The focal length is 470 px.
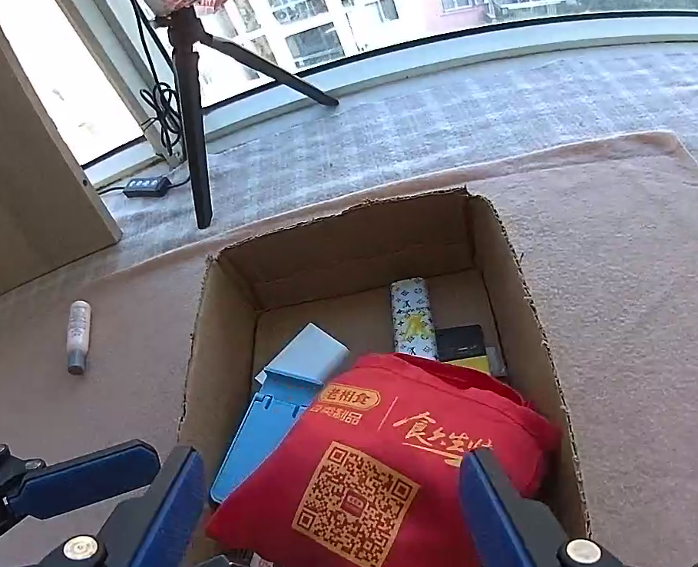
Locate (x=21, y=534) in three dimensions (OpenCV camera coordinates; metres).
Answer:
(-0.261, 0.193, 0.271)

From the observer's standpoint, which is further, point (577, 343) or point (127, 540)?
point (577, 343)

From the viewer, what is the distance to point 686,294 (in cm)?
24.6

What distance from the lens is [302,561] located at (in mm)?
156

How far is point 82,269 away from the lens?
455 millimetres

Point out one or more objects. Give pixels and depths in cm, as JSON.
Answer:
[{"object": "red cloth bag", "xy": [390, 491], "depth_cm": 15.9}, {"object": "blue phone stand", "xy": [259, 437], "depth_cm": 22.9}, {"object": "small tube", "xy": [77, 336], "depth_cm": 36.1}, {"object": "tripod", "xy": [190, 106], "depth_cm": 37.9}, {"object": "open cardboard box", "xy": [206, 367], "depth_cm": 24.9}]

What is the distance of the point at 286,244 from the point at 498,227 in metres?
0.127

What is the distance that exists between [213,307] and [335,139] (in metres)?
0.244

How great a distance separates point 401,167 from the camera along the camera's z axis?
1.293ft

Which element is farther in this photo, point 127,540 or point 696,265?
point 696,265

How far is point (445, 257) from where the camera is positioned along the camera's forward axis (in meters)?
0.294

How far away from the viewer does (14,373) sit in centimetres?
38.9

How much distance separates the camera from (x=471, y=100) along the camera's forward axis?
433mm

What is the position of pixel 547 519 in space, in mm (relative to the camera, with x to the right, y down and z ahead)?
(41, 47, 81)

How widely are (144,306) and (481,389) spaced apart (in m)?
0.298

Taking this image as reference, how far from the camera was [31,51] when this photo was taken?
41.1 centimetres

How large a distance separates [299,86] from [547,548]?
46.3cm
